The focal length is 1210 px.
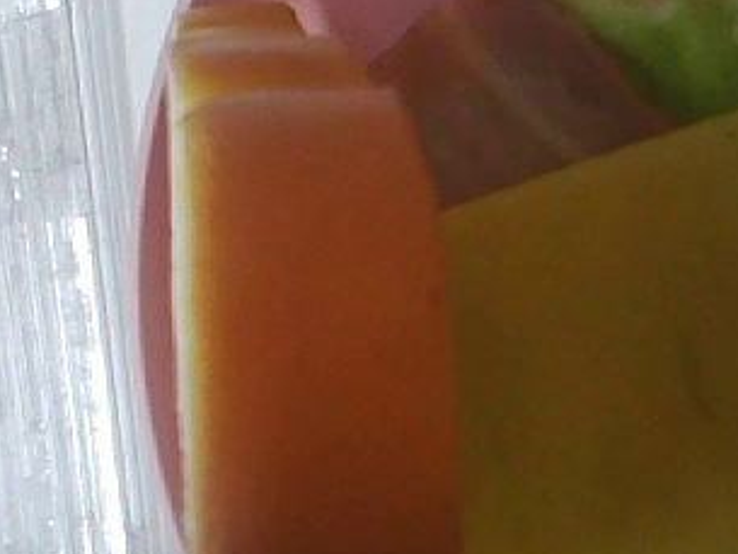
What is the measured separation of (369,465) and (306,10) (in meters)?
0.150

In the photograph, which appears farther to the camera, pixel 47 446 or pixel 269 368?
pixel 47 446

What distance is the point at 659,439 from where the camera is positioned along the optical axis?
0.504 feet

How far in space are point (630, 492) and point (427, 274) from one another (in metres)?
0.086

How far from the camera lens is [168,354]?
23.5cm

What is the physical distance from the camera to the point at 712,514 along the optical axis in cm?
15.0

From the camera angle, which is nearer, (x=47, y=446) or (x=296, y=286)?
(x=296, y=286)

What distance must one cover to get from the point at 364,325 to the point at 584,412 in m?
0.086

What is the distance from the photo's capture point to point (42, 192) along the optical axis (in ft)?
0.999

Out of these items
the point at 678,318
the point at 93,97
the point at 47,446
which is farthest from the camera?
the point at 47,446

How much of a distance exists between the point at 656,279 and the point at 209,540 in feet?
0.285

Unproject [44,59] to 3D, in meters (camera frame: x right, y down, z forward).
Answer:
(-0.080, -0.053, 0.296)

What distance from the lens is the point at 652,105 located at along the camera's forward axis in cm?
15.9

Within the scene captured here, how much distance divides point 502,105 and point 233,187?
0.307 ft

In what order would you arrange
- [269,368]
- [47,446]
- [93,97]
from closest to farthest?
[269,368]
[93,97]
[47,446]

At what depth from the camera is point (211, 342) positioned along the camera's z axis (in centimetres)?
7.9

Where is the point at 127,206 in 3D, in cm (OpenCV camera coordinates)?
(-5.7, -1.7, 28.5)

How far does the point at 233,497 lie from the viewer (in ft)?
0.259

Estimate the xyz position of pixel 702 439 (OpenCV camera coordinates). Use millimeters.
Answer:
(40, 20, 150)

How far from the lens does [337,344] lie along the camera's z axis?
0.080m

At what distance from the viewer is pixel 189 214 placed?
83mm
